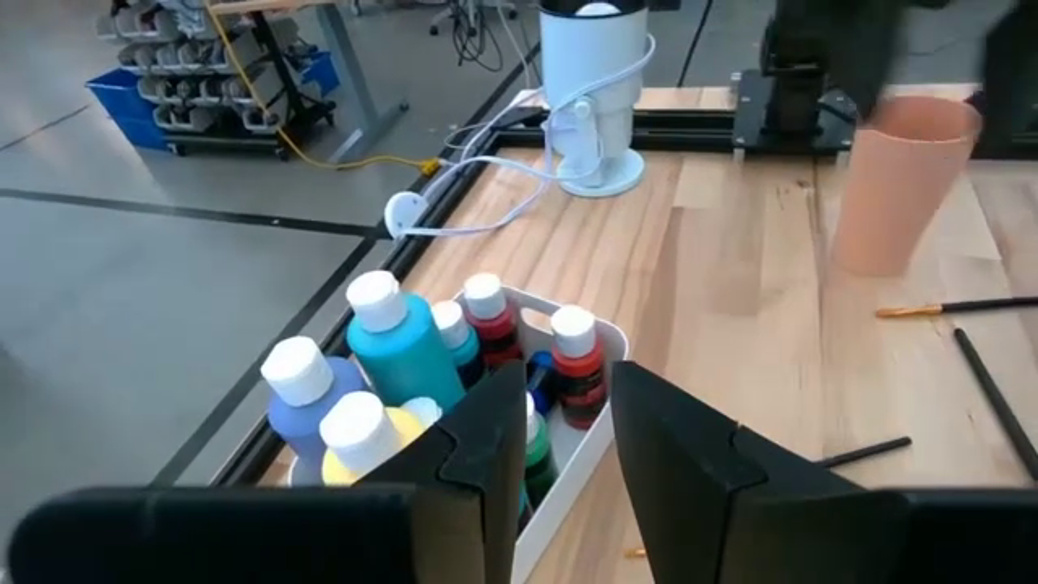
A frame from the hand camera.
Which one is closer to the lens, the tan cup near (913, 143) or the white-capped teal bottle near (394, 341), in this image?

The white-capped teal bottle

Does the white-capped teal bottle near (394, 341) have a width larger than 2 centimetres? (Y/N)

Y

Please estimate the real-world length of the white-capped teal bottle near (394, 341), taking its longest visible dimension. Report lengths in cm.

7.6 centimetres

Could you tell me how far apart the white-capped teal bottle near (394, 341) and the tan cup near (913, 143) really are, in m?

0.367 metres

